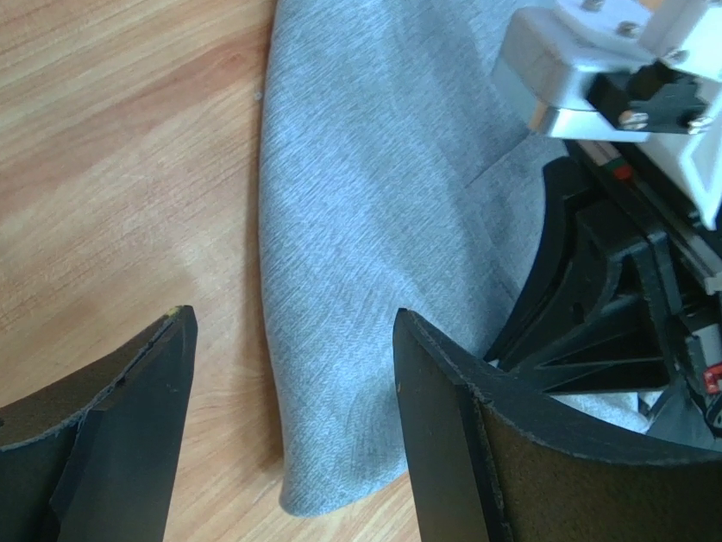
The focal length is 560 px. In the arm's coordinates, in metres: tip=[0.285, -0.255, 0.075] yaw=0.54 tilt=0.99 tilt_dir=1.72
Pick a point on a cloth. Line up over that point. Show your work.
Cloth: pixel (402, 207)
Where the gripper would land: (206, 307)
Error right in the picture ~ 0.086 m
Error up in the picture ~ 0.041 m
Picture right, in the arm's axes = (cos(yaw), sin(yaw)) = (cos(0.54), sin(0.54)) = (0.858, 0.514)
Picture up, in the arm's axes = (-sin(yaw), cos(yaw)) = (-0.514, 0.858)
Move = error right * picture right + error up * picture up = 0.086 * (0.858, 0.514) + 0.041 * (-0.514, 0.858) = (0.053, 0.079) m
Goal = tip + move = (0.285, -0.255) + (0.053, 0.079) = (0.338, -0.176) m
Length of the move = sqrt(0.053**2 + 0.079**2) = 0.095 m
Lined up before the move (within 0.02 m)? 0.095 >= 0.02, so no
